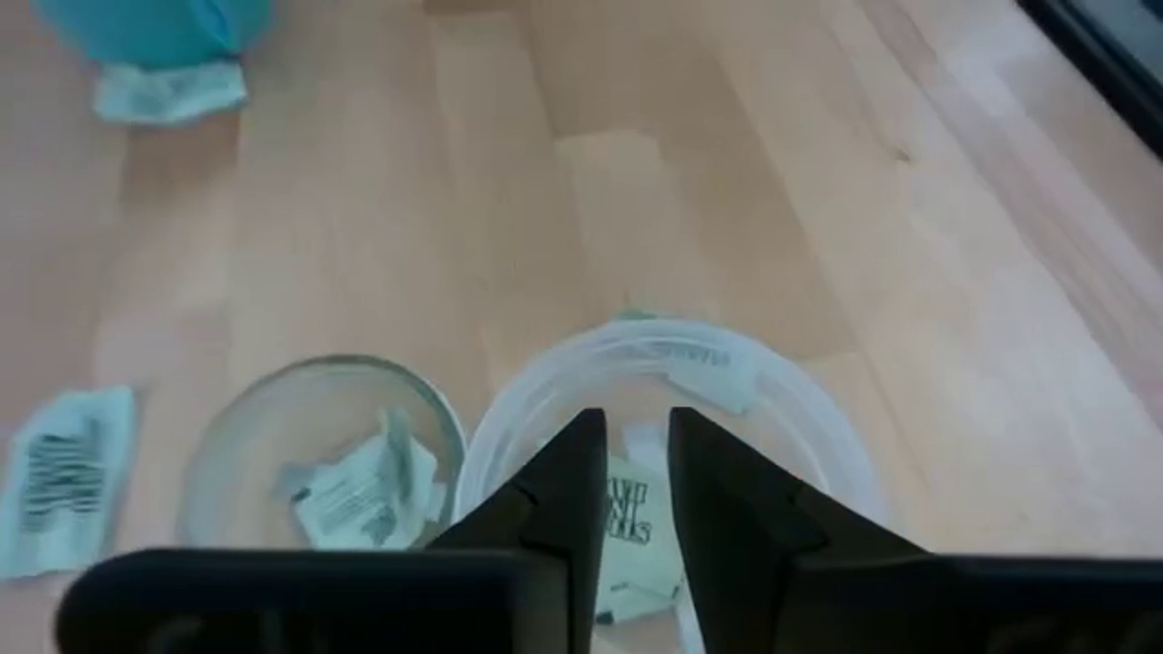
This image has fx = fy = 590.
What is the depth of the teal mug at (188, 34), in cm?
25.3
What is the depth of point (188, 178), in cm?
25.3
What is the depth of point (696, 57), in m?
0.294
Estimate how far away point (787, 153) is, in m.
0.266
